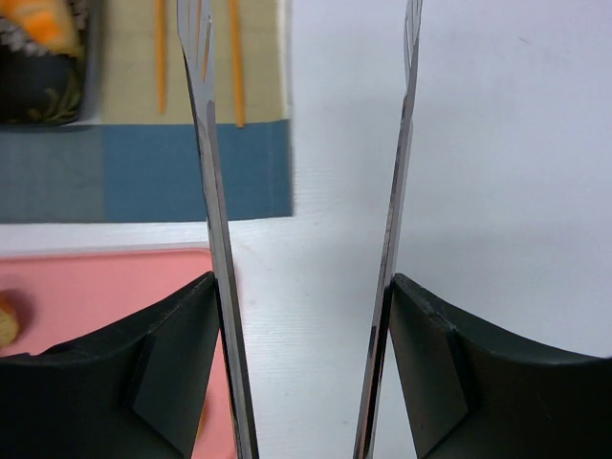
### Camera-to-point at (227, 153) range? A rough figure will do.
Its depth is about 36 centimetres.

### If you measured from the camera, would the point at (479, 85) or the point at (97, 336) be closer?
The point at (97, 336) sits closer.

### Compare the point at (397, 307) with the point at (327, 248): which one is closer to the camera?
The point at (397, 307) is the nearer one.

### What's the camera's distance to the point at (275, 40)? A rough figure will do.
The camera is 36 centimetres from the point at (275, 40).

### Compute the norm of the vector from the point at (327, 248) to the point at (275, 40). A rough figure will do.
They're about 20 centimetres apart.

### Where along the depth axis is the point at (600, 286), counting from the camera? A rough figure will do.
Its depth is about 36 centimetres.

